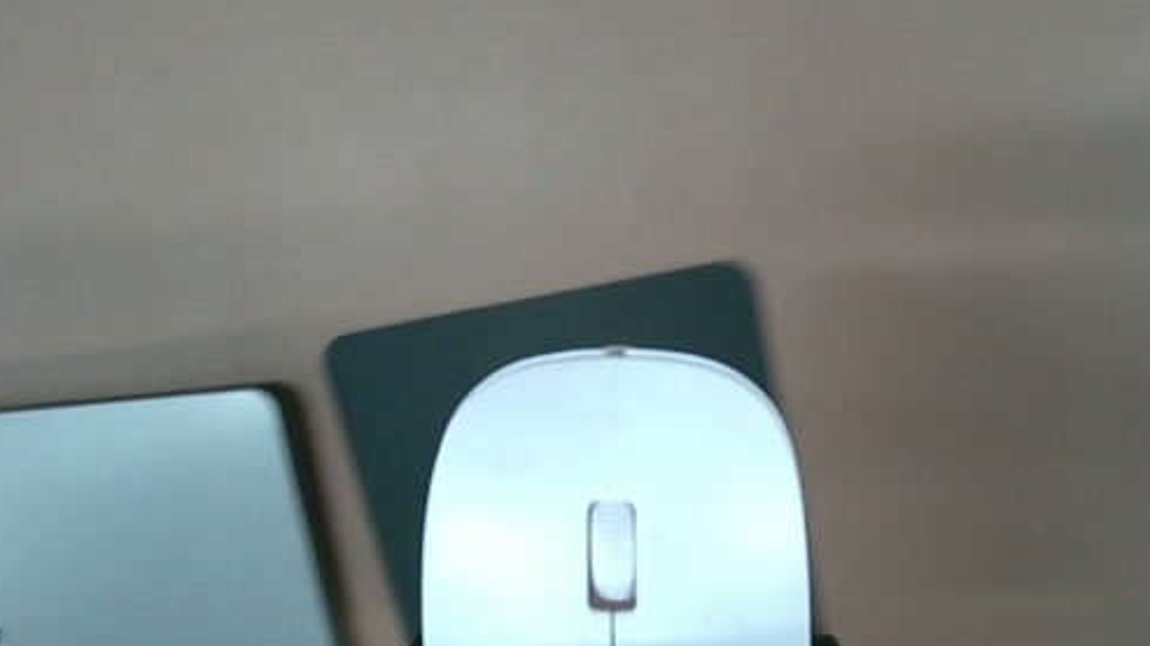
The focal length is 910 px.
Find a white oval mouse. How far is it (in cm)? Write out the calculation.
Position in the image: (614, 563)
Edges: (423, 630), (810, 630)
Span in the image = 810 − 423 = 387 px
Real span ≈ 5.5 cm
Depth = focal length × real span / span in the image = 910 × 5.5 / 387 = 12.9 cm
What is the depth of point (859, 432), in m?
0.32
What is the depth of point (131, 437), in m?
0.33
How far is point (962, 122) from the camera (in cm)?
28.9
